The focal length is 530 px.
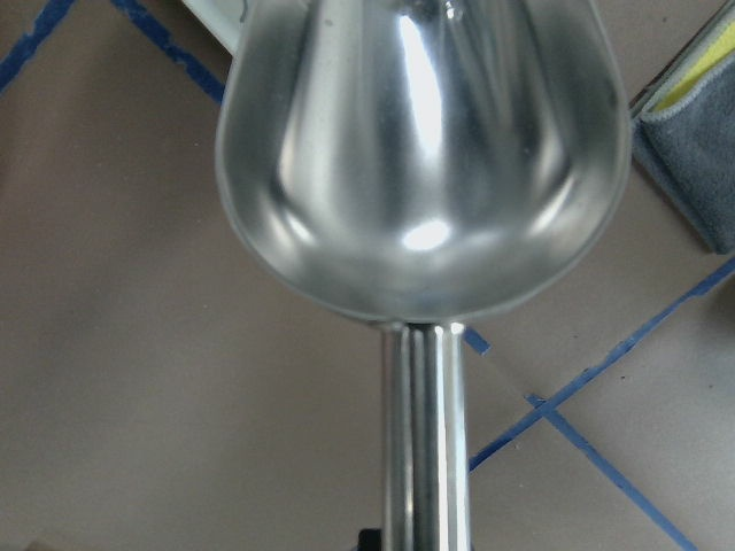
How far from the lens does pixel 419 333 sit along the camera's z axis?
0.097 meters

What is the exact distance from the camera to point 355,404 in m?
0.379

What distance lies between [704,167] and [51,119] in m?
0.375

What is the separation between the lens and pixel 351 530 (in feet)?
1.394

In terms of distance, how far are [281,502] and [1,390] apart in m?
0.209

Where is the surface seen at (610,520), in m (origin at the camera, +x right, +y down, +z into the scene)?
(0.203, 0.208, 0.445)

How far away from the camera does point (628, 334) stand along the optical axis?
37.6 centimetres

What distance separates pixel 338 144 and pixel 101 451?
0.357 metres

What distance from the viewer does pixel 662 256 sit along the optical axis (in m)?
0.355

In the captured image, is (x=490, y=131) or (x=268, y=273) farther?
(x=268, y=273)

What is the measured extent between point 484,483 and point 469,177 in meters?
0.367

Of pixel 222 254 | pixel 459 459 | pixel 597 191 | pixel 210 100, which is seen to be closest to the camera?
pixel 459 459

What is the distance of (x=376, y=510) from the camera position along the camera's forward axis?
41.8 centimetres

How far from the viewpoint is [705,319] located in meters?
0.377

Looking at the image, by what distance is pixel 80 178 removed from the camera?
0.303m

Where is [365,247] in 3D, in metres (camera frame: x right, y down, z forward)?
(-0.001, -0.005, 0.105)

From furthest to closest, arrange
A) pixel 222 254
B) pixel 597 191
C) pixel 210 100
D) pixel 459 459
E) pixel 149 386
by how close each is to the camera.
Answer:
pixel 149 386, pixel 222 254, pixel 210 100, pixel 597 191, pixel 459 459

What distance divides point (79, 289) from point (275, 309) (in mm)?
120

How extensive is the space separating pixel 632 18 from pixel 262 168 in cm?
27.9

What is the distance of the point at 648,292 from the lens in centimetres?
36.4

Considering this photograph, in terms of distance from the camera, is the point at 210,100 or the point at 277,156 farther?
the point at 210,100

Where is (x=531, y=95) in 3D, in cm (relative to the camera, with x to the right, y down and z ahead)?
(3.6, -4.0, 11.8)

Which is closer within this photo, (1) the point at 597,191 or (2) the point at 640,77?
(1) the point at 597,191
